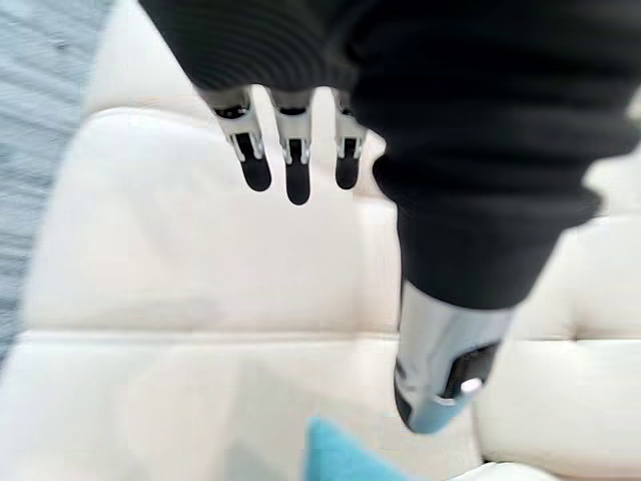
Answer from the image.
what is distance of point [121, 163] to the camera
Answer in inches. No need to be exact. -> Somewhere near 11 in.
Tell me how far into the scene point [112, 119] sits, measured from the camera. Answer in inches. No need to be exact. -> 11 in from the camera.
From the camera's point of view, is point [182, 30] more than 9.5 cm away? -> no
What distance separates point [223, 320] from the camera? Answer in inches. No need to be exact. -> About 10 in.
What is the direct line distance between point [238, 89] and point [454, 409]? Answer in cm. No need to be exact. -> approx 12 cm
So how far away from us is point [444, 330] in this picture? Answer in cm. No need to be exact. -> That's 6 cm.
